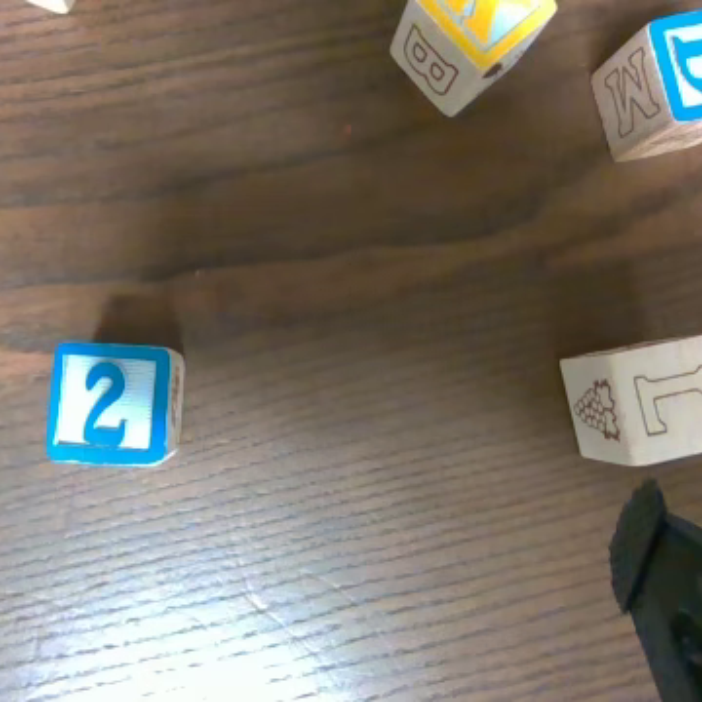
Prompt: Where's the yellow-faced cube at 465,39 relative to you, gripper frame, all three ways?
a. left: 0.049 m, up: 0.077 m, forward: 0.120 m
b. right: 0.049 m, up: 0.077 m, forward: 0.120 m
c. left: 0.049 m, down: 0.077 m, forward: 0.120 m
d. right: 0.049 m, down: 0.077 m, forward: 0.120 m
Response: b

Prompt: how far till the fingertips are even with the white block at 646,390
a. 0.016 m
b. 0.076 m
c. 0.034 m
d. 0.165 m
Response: b

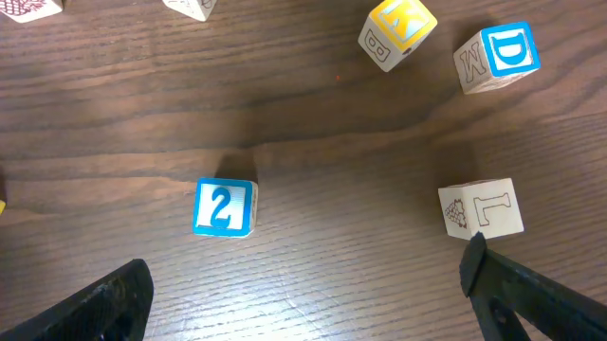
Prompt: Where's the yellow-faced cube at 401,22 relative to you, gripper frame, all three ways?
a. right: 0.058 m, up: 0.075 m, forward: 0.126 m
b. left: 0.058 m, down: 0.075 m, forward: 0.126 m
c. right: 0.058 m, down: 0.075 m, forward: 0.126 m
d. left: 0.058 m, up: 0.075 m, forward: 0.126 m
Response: a

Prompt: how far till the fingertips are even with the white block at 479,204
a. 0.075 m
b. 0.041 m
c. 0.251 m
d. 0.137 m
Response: a

